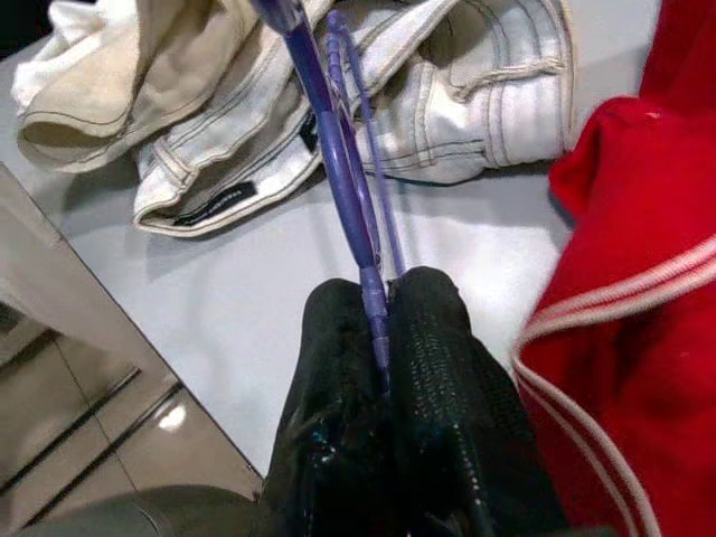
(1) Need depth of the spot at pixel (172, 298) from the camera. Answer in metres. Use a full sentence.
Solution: Along the camera's viewing axis, the spot at pixel (172, 298) is 0.197 metres out.
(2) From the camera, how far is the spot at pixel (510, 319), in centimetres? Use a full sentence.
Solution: The camera sees the spot at pixel (510, 319) at a depth of 17.7 centimetres.
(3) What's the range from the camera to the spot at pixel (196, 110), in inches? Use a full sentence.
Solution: The estimated depth of the spot at pixel (196, 110) from the camera is 9.4 inches.
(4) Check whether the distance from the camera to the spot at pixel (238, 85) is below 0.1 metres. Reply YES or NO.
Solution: NO
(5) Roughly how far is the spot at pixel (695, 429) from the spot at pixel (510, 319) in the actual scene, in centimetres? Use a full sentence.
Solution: Taking depth into account, the spot at pixel (695, 429) and the spot at pixel (510, 319) are 8.2 centimetres apart.
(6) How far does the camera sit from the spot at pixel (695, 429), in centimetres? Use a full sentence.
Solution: The spot at pixel (695, 429) has a depth from the camera of 9.8 centimetres.
